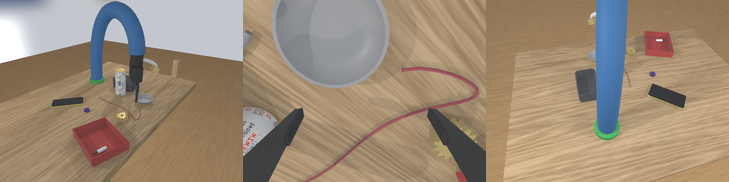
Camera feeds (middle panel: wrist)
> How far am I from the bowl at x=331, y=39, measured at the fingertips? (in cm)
about 6.9 centimetres
